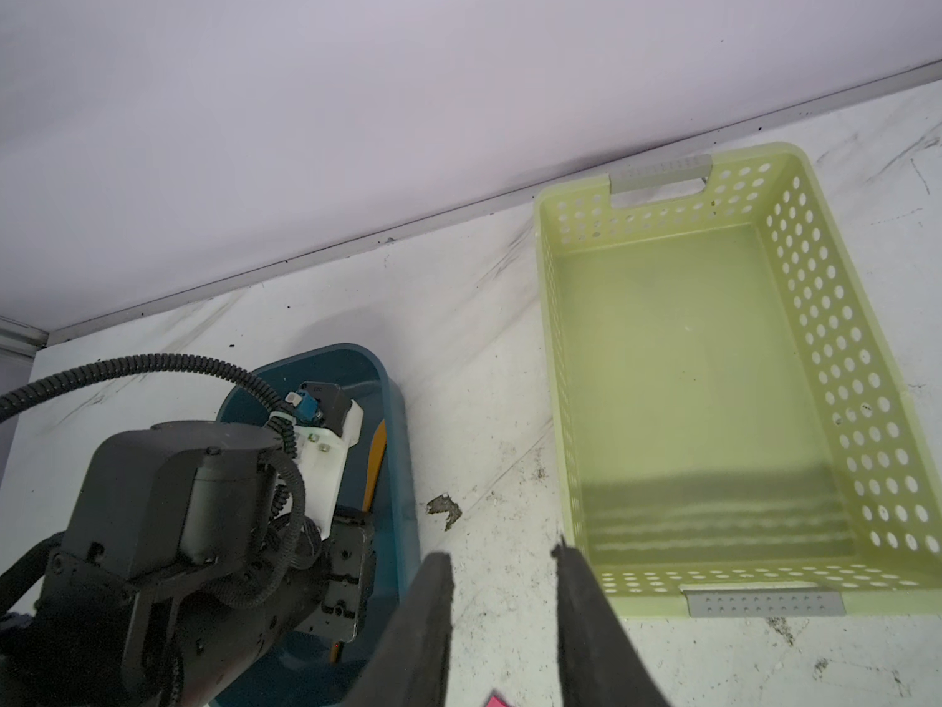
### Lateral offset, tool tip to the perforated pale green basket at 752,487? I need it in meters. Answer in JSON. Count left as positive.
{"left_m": -0.197}

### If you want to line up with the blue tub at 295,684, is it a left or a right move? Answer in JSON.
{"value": "left"}

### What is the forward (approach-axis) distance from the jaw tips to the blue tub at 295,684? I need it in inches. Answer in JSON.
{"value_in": 4.5}

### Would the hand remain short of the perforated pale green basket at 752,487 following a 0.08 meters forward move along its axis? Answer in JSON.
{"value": true}

